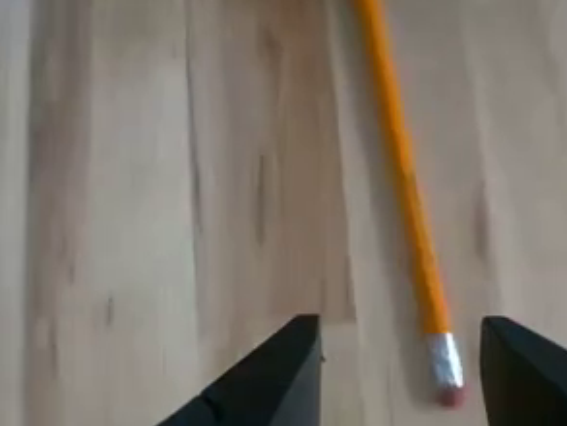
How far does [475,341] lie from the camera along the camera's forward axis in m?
0.178

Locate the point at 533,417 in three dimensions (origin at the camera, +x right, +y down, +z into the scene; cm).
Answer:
(3.3, 2.7, 7.9)

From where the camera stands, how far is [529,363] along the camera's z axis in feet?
0.264

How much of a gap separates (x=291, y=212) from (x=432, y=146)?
1.94 inches

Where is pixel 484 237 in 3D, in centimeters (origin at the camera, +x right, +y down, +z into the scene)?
(6.2, 0.7, 18.6)

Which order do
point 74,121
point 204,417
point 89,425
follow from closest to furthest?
1. point 204,417
2. point 89,425
3. point 74,121

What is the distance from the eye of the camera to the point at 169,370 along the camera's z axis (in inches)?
6.69

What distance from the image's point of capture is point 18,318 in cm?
17.1

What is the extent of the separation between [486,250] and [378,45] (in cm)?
7.3

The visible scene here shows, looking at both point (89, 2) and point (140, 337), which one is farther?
point (89, 2)

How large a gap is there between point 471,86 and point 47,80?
0.422 ft

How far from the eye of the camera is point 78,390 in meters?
0.167

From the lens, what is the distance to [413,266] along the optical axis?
0.182 metres

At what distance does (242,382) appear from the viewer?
79mm

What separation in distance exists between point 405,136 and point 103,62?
0.303 ft

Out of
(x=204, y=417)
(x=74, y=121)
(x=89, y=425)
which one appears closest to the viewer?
(x=204, y=417)

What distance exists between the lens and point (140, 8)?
19.8 centimetres

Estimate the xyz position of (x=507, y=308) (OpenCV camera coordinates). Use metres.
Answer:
(0.067, 0.029, 0.181)

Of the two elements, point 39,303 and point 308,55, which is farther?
point 308,55

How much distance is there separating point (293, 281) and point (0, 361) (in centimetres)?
7.8

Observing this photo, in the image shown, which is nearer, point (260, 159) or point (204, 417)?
point (204, 417)

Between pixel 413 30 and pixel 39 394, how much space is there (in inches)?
6.04

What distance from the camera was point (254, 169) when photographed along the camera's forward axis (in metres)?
0.187
